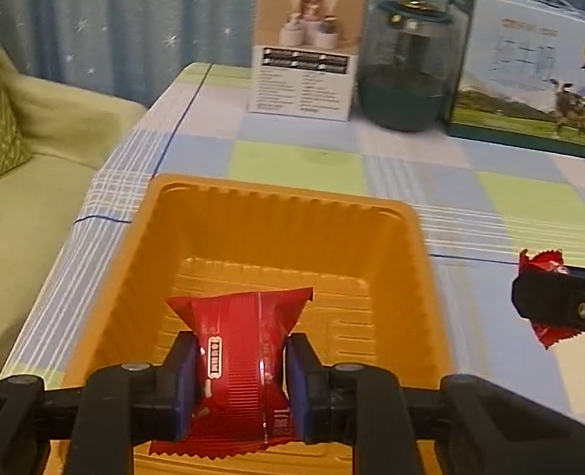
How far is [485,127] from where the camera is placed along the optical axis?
679 millimetres

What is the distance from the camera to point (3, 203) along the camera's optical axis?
976 mm

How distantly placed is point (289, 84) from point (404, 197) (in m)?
0.225

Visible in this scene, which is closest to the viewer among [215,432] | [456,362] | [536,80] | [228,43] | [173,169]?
[215,432]

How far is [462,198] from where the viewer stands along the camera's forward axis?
22.16 inches

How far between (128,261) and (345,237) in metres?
0.179

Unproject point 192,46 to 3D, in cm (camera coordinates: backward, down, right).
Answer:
(-106.6, -41.8, -21.5)

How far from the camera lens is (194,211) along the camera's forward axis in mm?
414

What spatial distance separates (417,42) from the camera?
61.1 cm

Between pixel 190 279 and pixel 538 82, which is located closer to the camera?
pixel 190 279

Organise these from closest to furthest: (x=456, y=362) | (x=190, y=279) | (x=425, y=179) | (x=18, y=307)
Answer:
(x=456, y=362) → (x=190, y=279) → (x=425, y=179) → (x=18, y=307)

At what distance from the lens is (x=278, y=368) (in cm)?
13.9

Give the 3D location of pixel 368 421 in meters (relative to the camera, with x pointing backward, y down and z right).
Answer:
(-0.084, 0.031, 0.013)

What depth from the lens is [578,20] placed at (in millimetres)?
583

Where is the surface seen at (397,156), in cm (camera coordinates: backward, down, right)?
(-62.0, -9.8, 12.8)

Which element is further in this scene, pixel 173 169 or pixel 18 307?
pixel 18 307

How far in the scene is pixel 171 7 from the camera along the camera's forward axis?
1013mm

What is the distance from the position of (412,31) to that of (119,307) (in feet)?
1.628

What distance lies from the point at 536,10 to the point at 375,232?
1.373ft

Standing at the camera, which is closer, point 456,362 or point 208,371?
point 208,371

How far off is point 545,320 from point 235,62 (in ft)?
3.229

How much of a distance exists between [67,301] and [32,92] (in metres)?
0.940

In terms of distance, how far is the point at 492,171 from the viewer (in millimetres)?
621
